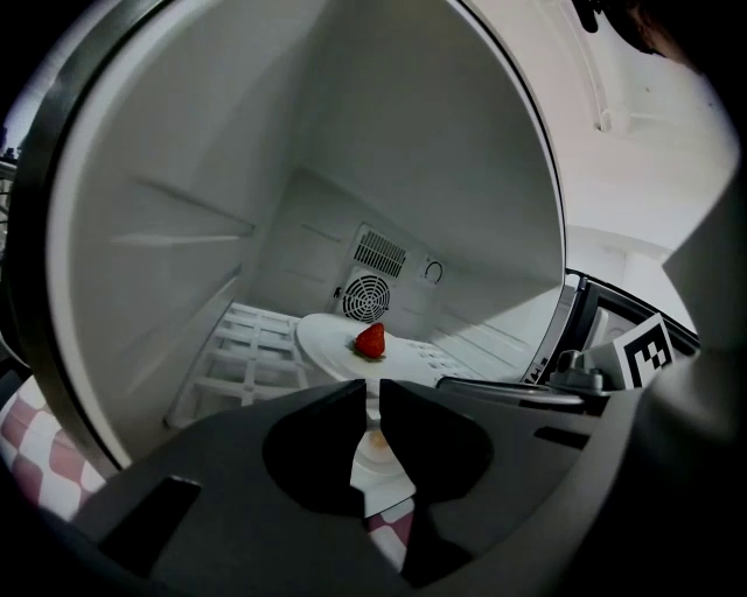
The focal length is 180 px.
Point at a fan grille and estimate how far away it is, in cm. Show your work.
Pixel: (365, 297)
Endpoints: (365, 275), (365, 322)
Size in the image = 322 - 275 = 47 px
Physical size ≈ 7.5 cm
Distance from the camera = focal length · physical size / size in the image = 180 · 7.5 / 47 = 28.7 cm
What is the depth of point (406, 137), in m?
0.097
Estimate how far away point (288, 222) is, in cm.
19.0
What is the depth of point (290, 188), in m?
0.177
